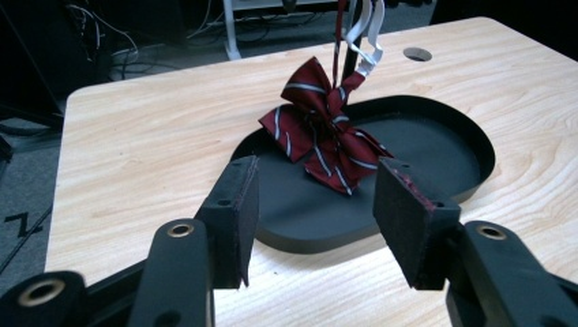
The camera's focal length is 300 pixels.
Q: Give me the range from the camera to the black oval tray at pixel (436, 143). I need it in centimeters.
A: Roughly 36.7 centimeters.
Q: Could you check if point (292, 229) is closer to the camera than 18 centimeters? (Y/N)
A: N
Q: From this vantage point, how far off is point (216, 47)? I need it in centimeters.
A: 179.2 centimeters from the camera.
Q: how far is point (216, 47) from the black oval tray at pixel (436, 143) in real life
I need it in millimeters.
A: I'd say 1701 millimeters.
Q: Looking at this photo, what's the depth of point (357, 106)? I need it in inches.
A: It's about 14.6 inches away.
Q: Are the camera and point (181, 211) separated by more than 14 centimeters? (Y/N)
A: Y
